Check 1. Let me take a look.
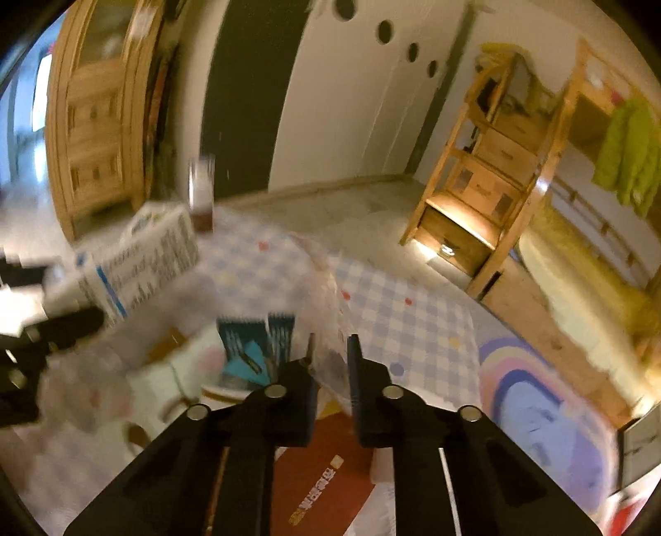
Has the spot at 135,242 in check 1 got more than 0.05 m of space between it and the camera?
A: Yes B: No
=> A
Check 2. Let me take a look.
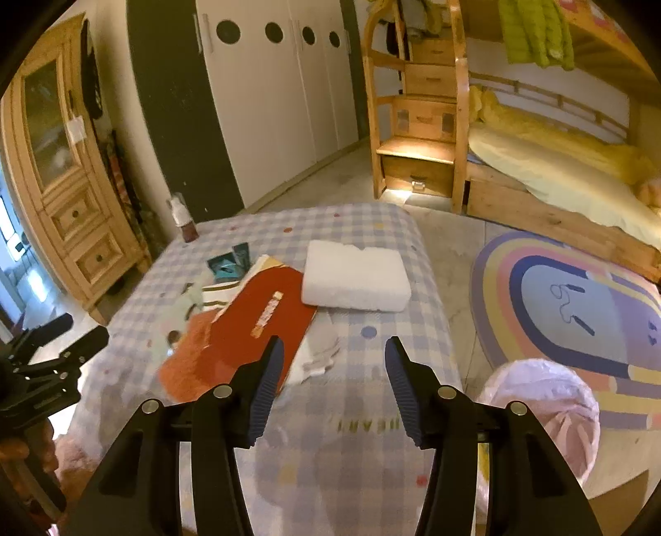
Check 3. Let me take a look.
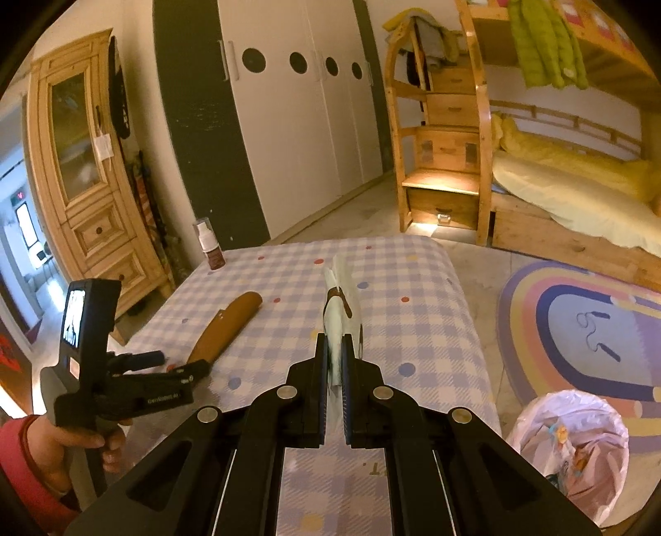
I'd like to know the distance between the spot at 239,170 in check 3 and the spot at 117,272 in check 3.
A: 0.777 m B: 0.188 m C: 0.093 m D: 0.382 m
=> A
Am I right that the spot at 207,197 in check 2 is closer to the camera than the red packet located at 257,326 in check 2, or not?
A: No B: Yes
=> A
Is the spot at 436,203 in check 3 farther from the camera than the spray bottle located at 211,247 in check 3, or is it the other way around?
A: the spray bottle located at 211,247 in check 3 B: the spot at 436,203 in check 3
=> B
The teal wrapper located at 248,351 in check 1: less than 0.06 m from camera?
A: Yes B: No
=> B
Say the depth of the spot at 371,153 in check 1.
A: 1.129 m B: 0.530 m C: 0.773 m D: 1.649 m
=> D
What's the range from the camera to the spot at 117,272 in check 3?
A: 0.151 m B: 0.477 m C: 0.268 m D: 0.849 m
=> D
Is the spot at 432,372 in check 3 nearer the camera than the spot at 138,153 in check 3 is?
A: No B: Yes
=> B
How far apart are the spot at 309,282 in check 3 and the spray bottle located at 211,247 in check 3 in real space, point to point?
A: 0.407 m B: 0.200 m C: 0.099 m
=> B
